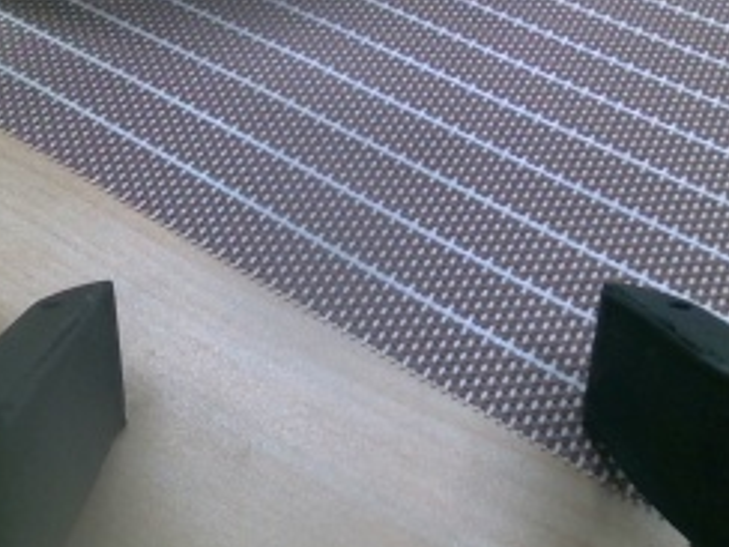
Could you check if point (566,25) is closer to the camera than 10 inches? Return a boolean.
true
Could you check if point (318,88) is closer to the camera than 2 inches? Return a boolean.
false
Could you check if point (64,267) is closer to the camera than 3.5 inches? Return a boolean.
false
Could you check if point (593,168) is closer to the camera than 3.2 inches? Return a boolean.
false
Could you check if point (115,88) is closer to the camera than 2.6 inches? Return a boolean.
false
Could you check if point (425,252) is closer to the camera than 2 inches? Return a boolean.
false
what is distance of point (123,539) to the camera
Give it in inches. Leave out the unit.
3.6
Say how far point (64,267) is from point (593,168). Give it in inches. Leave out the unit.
4.1
